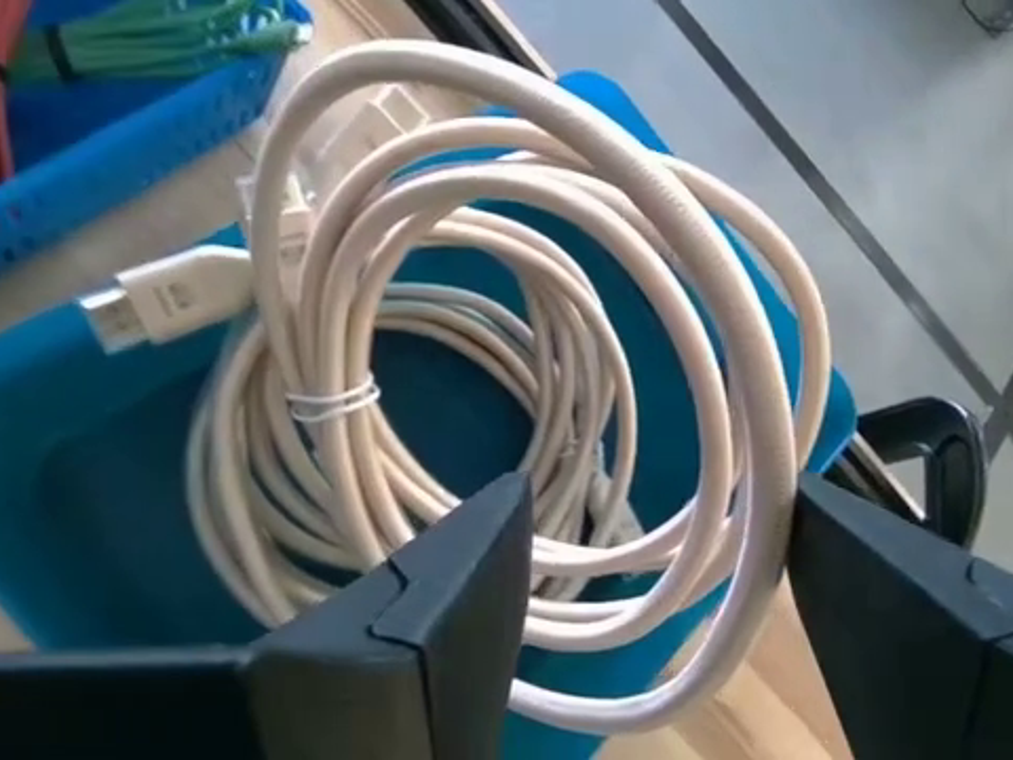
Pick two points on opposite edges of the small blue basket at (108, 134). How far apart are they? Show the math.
Physical size ≈ 4.3 cm
Edge pixels: (50, 85), (117, 204)
Size in pixels = √((117 − 50)² + (204 − 85)²) = 137 px
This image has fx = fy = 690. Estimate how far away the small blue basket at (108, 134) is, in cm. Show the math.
Distance = focal length × physical size ÷ size in pixels = 690 × 4.3 ÷ 137 = 21.7 cm
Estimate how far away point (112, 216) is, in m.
0.242
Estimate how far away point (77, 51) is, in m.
0.224
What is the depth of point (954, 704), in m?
0.064
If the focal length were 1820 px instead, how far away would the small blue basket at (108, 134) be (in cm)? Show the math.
Distance = focal length × physical size ÷ size in pixels = 1820 × 4.3 ÷ 137 = 57.1 cm
